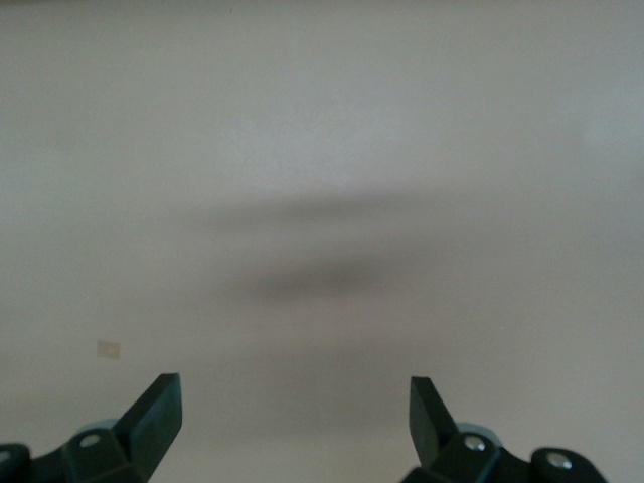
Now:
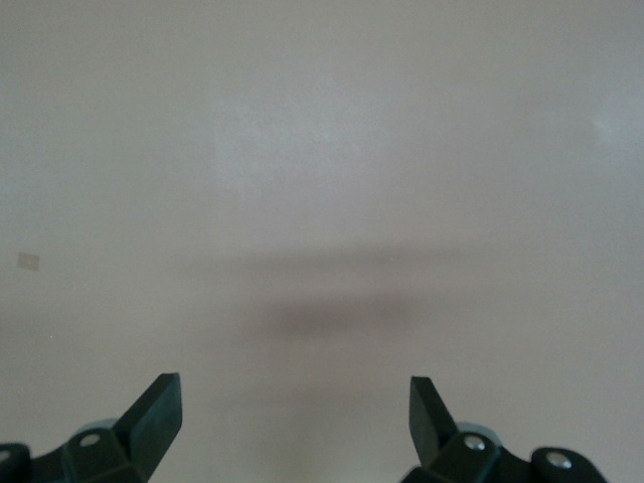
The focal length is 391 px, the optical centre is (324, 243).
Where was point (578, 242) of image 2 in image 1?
out of view
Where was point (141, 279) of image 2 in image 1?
[232, 362]
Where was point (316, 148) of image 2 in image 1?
[423, 215]
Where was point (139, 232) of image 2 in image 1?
[229, 314]
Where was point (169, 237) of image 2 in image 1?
[262, 318]
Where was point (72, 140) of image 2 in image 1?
[152, 218]
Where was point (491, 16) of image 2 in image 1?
[620, 59]
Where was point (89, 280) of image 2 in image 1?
[175, 366]
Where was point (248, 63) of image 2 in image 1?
[346, 125]
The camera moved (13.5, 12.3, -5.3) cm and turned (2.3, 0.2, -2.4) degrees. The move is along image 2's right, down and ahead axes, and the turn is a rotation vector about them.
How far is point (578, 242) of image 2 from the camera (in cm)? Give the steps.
Match in image 1: out of view, so can't triangulate
Depth by eye ≈ 57.6 cm
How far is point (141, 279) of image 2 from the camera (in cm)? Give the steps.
Match in image 1: (232, 362)
Lens distortion: small
Corrected for the turn = (232, 362) rotated by (-2.3, -0.2, 2.4) degrees = (224, 375)
Disparity in y = 375 - 279 = 96 px
Pixels from centre = 375 - 243 = 132 px
Depth = (focal length * move down - pixels from centre * move ahead) / disparity = (391 * 12.3 - 132 * (-5.3)) / 96 = (4809.3 - (-699.6)) / 96 = 5508.9 / 96 = 57.4 cm
